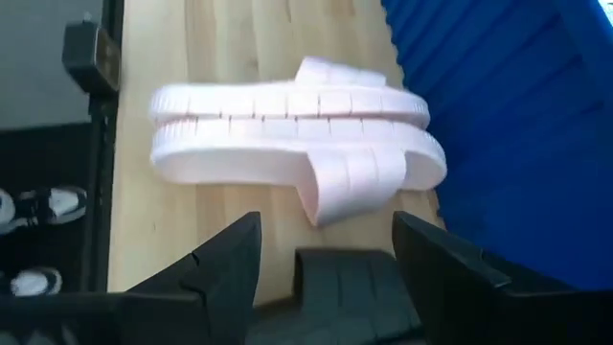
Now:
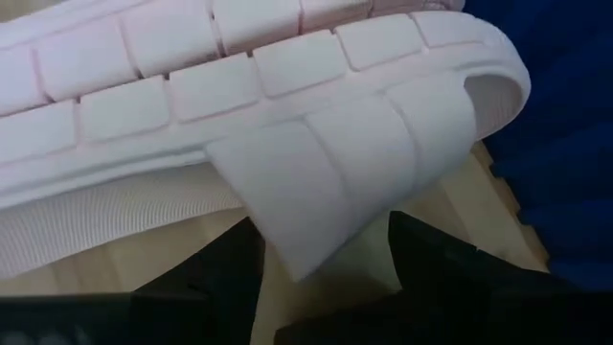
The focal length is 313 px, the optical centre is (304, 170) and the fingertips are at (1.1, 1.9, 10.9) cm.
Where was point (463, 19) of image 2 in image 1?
[412, 129]
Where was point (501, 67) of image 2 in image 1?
[423, 150]
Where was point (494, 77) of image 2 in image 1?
[420, 153]
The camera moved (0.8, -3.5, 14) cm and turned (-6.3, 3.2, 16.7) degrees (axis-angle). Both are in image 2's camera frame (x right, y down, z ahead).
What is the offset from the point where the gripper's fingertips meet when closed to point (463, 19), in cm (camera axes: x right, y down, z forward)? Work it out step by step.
In image 1: (412, 129)
Lens distortion: small
With the camera's turn undone = (412, 129) rotated by (6.3, -3.2, -16.7) degrees = (374, 67)
Parallax in x = 374 - 463 = -89 px
Pixels from centre = 374 - 304 = 70 px
Depth = (focal length * move right - pixels from centre * move ahead) / parallax = (313 * 0.8 - 70 * 14) / (-89) = (250.4 - 980) / (-89) = -729.6 / (-89) = 8.2 cm
Right of the camera = (x - centre x) * depth / focal length = (463 - 304) * 8.2 / 313 = 4.2 cm
Down from the camera = (y - centre y) * depth / focal length = (19 - 170) * 8.2 / 313 = -4.0 cm
Offset = (right, down, depth) - fingertips = (4.2, -4.0, 8.2) - (1.1, 1.9, 10.9) = (3.1, -5.9, -2.7) cm
Between the fingers? no
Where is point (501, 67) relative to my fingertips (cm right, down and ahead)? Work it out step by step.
In image 1: (423, 150)
Lens distortion: small
With the camera's turn undone = (423, 150) rotated by (6.3, -3.2, -16.7) degrees = (390, 85)
Parallax in x = 390 - 501 = -111 px
Pixels from centre = 390 - 304 = 86 px
Depth = (focal length * move right - pixels from centre * move ahead) / parallax = (313 * 0.8 - 86 * 14) / (-111) = (250.4 - 1204) / (-111) = -953.6 / (-111) = 8.6 cm
Right of the camera = (x - centre x) * depth / focal length = (501 - 304) * 8.6 / 313 = 5.4 cm
Down from the camera = (y - centre y) * depth / focal length = (67 - 170) * 8.6 / 313 = -2.8 cm
Offset = (right, down, depth) - fingertips = (5.4, -2.8, 8.6) - (1.1, 1.9, 10.9) = (4.3, -4.7, -2.3) cm
Between the fingers? no
